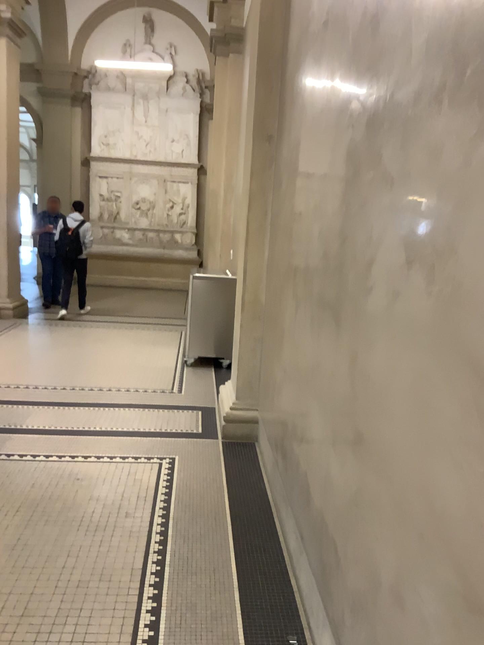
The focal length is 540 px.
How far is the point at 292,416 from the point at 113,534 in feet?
3.47

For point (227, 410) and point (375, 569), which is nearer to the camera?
point (375, 569)

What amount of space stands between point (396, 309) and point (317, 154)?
1.20 meters

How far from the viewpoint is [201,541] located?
2641mm

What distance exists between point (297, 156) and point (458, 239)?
6.32 feet

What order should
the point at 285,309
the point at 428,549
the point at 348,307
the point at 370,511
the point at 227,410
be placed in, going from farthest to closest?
the point at 227,410
the point at 285,309
the point at 348,307
the point at 370,511
the point at 428,549

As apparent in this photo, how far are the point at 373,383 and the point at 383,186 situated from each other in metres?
0.55

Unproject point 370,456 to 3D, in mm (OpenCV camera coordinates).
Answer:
(358, 381, 1519)

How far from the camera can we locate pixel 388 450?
4.54 feet

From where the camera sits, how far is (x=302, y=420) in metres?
2.43

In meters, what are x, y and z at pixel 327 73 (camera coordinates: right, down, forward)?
(0.35, -1.02, 2.24)

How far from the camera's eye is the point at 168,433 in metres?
4.00

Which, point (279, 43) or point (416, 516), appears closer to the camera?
point (416, 516)

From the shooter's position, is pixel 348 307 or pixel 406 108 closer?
pixel 406 108

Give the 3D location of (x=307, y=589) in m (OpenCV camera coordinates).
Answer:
(0.26, 1.08, 2.18)

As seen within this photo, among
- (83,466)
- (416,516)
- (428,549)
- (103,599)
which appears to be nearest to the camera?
(428,549)

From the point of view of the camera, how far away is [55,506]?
289cm

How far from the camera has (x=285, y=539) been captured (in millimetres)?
2635

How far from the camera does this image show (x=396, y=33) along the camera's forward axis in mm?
1472

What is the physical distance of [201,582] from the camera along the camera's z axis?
2.35 metres

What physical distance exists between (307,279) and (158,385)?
2800 mm

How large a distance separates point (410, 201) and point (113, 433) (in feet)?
10.3

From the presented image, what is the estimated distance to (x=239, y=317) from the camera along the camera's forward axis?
408 cm
